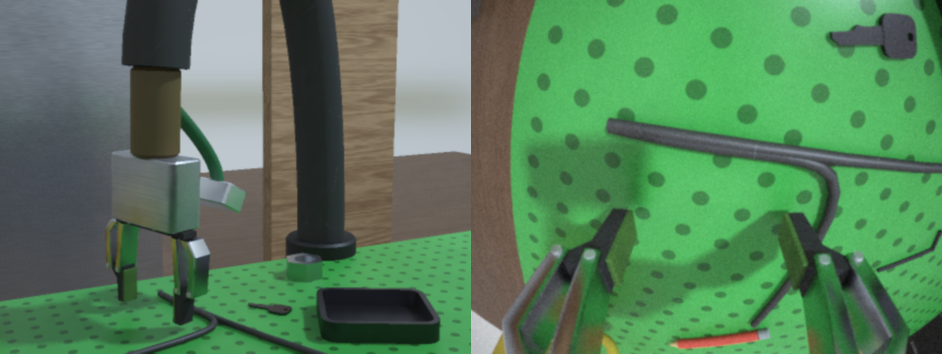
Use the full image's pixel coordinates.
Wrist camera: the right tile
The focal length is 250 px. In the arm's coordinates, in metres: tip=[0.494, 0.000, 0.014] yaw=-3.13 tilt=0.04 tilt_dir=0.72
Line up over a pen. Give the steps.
Pen: pixel (722, 339)
Going straight down, the gripper lands at: (708, 213)
Error right in the picture: about 0.014 m
Error up in the picture: about -0.137 m
Picture right, in the arm's axes = (cos(yaw), sin(yaw)) = (cos(-3.13), sin(-3.13)) = (-1.000, -0.012)
Picture up, in the arm's axes = (-sin(yaw), cos(yaw)) = (0.012, -1.000)
Move = error right * picture right + error up * picture up = 0.014 * (-1.000, -0.012) + (-0.137) * (0.012, -1.000) = (-0.016, 0.137) m
Goal = tip + move = (0.494, 0.000) + (-0.016, 0.137) = (0.478, 0.137) m
Length of the move = sqrt((-0.016)^2 + 0.137^2) = 0.138 m
Lined up to begin with (within 0.02 m)? 0.138 >= 0.02, so no
